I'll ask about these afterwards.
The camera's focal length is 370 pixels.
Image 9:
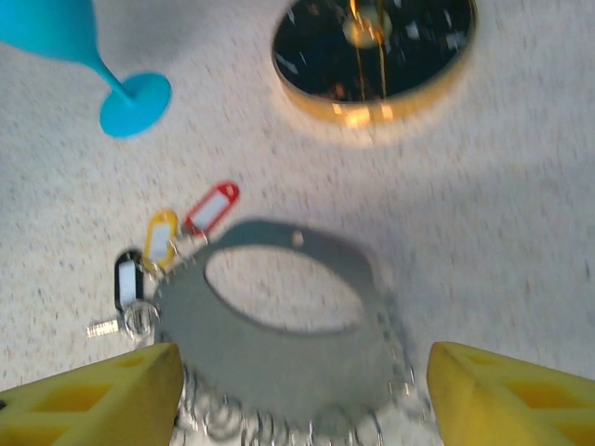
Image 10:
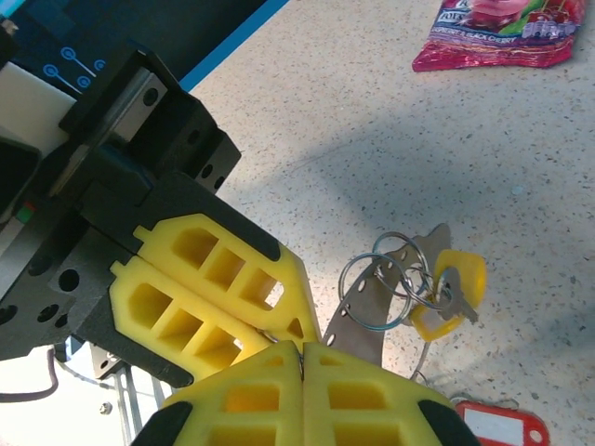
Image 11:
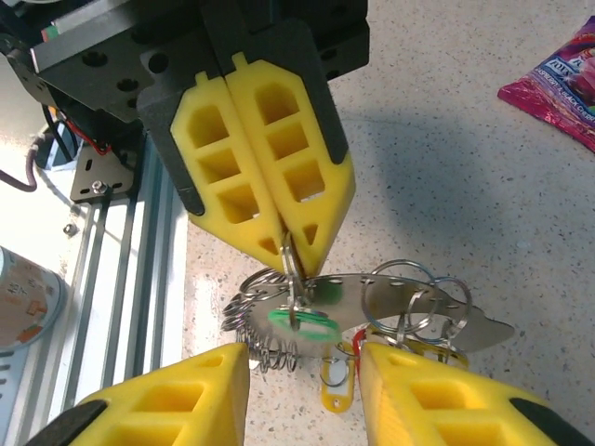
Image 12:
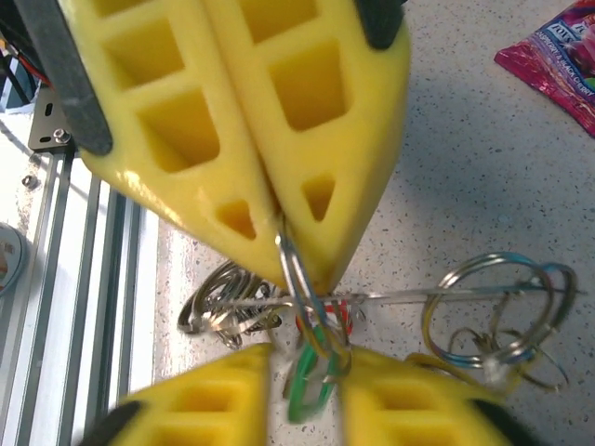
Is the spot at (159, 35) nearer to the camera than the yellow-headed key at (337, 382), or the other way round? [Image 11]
The spot at (159, 35)
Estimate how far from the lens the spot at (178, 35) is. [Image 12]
~5.1 cm
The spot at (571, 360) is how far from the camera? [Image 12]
~24.8 cm
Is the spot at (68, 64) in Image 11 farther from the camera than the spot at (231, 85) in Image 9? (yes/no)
No
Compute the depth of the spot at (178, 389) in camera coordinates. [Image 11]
~7.2 cm
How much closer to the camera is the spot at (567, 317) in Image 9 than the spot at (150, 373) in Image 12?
7.1 cm
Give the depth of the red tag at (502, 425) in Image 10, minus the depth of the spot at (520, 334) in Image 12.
-4.7 cm
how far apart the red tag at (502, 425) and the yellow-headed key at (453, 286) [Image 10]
~14.1 cm
